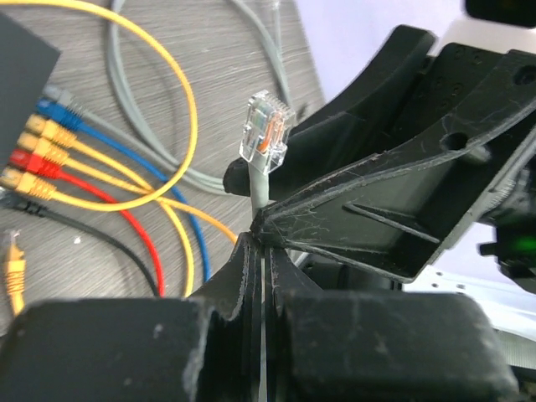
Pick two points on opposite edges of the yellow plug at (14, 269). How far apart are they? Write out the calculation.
Real span ≈ 5.4 cm
Edges: (13, 311), (16, 231)
Span in pixels = sqrt((16 - 13)^2 + (311 - 231)^2) = 80 px
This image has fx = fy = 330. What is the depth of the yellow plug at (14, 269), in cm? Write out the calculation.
Distance = focal length * real span / span in pixels = 330 * 5.4 / 80 = 22.3 cm
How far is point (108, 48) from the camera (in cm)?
30.1
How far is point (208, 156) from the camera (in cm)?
38.6
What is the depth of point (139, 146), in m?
0.302
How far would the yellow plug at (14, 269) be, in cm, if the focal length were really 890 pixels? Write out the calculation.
Distance = focal length * real span / span in pixels = 890 * 5.4 / 80 = 60.1 cm
